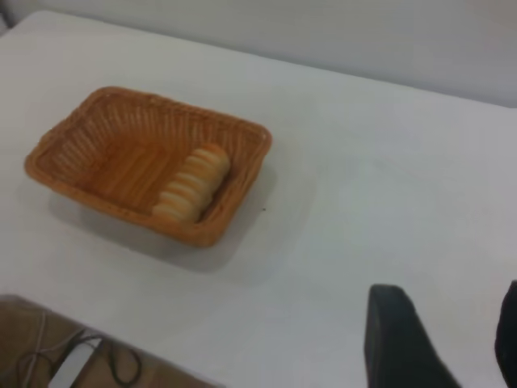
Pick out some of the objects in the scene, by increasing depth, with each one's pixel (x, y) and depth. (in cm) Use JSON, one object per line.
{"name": "bread loaf", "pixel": [191, 189], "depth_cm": 64.3}
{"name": "brown wicker basket", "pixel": [113, 155], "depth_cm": 77.2}
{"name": "white power strip", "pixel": [77, 360], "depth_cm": 140.0}

